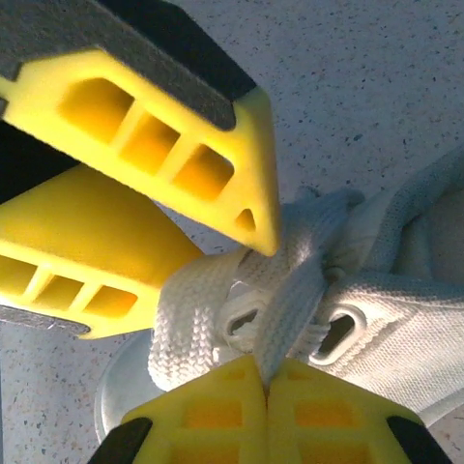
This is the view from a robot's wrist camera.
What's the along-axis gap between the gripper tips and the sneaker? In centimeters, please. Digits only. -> 1.3
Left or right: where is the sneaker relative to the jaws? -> right
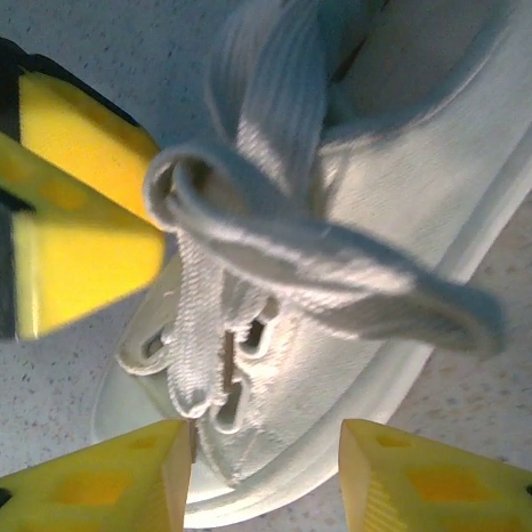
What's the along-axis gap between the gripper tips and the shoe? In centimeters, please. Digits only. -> 3.5
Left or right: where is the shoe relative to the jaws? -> right
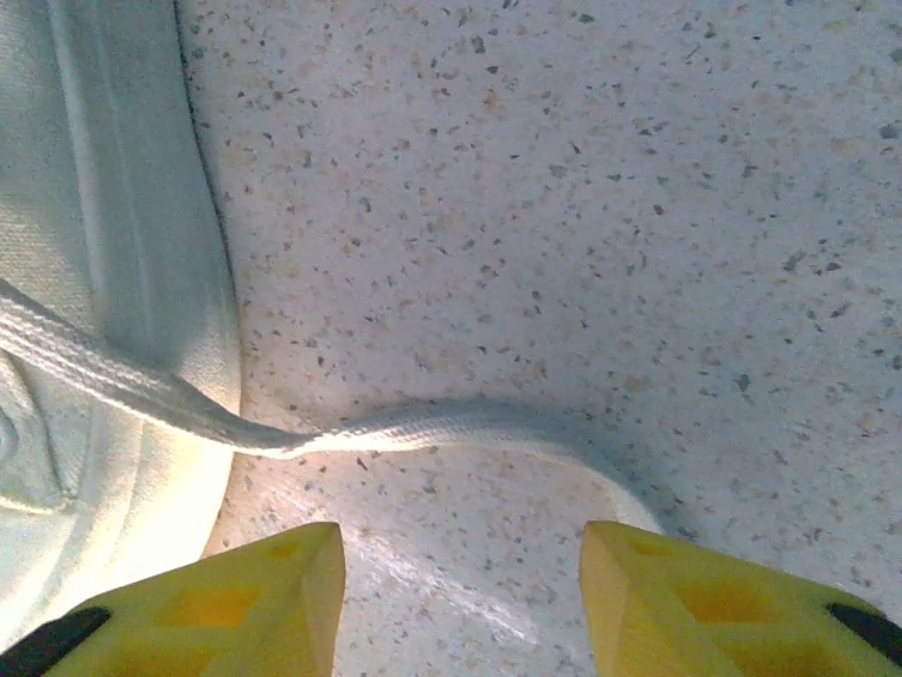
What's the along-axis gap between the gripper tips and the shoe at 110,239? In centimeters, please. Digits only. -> 6.6
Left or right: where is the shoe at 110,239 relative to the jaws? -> left
